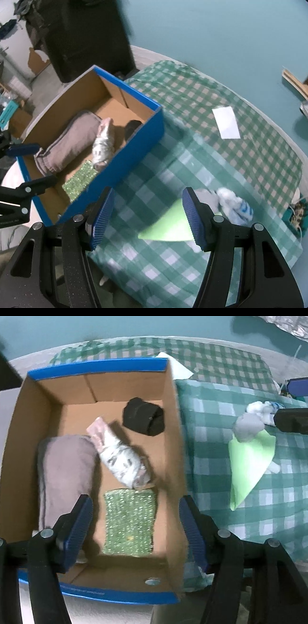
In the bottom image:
[request] Would the rolled white patterned cloth at pixel column 121, row 458 go between two walls 20 mm apart? Answer in JSON.
[reply] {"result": false}
[request] What's the camera depth reading for the open cardboard box at pixel column 27, row 441 (millimetres)? Answer in JSON.
[reply] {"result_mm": 252}
[request] What's the straight distance from the light green cloth at pixel column 250, row 464 over to the folded grey garment at pixel column 65, row 470 (millimetres)? Answer in JSON.
[reply] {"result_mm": 318}
[request] Tell me how long the rolled white patterned cloth at pixel column 121, row 458 is, end to end. (Unit: millimetres) Answer in JSON.
[reply] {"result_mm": 125}
